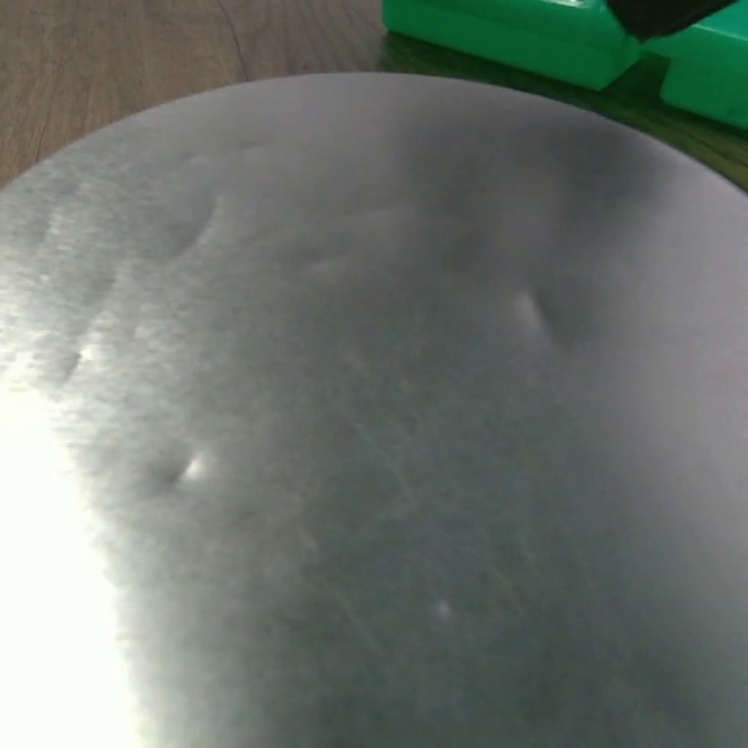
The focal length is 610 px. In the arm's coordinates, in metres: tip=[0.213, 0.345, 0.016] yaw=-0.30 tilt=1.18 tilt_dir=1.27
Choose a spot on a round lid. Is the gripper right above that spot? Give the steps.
Round lid: pixel (371, 412)
Spot straight below the gripper: (359, 593)
Offset right in the picture ≈ 0.000 m
Offset up in the picture ≈ -0.010 m, after correcting for the viewing angle (in raw pixels, the point is above the landing spot)
Picture right, in the arm's axes = (cos(yaw), sin(yaw)) = (cos(-0.30), sin(-0.30)) = (0.955, -0.296)
Picture up, in the arm's axes = (-sin(yaw), cos(yaw)) = (0.296, 0.955)
Move = offset right × picture right + offset up × picture up = 0.000 × (0.955, -0.296) + (-0.010) × (0.296, 0.955) = (-0.003, -0.010) m
Goal = tip + move = (0.213, 0.345) + (-0.003, -0.010) = (0.210, 0.335) m
Length of the move = √((-0.003)² + (-0.010)²) = 0.010 m
Lined up (within 0.02 m)? 0.010 < 0.02, so yes
